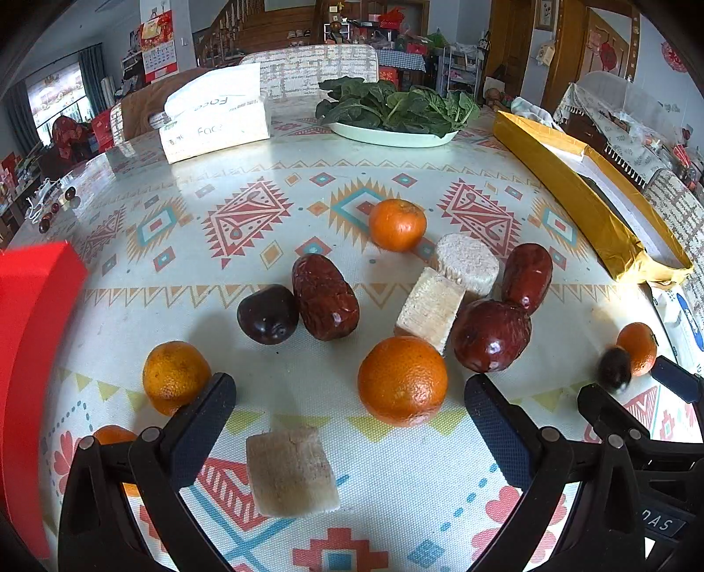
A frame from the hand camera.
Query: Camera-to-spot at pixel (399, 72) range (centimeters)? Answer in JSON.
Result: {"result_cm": 219.9}
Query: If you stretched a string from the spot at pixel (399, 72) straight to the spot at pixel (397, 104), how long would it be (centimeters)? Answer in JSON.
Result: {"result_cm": 304.1}
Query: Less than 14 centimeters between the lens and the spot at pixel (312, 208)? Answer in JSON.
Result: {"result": false}
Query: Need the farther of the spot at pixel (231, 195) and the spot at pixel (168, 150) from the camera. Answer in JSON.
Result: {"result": "spot at pixel (168, 150)"}
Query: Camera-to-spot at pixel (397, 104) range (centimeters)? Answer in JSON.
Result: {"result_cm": 23.2}
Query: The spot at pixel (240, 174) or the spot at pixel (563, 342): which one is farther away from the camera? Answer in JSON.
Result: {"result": "spot at pixel (240, 174)"}
